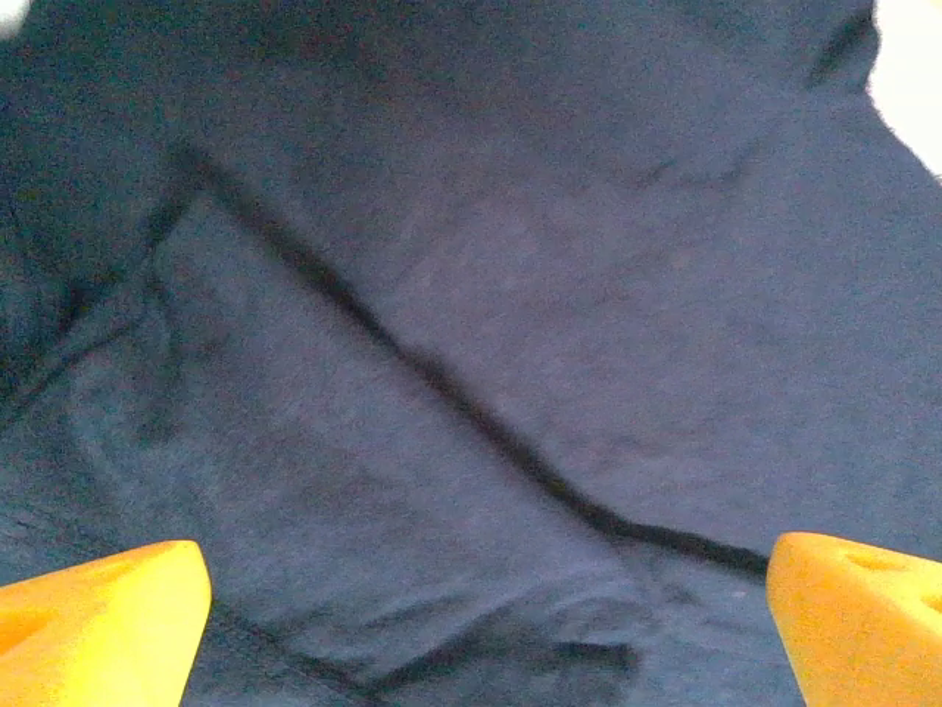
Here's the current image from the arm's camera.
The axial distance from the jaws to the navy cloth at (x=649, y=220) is 0.142 metres.
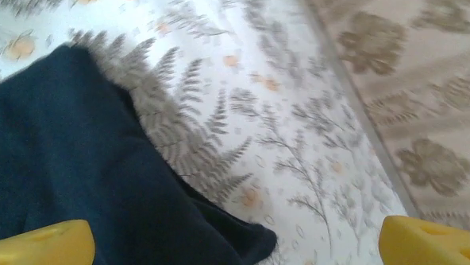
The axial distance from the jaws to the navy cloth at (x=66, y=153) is 0.051 metres.
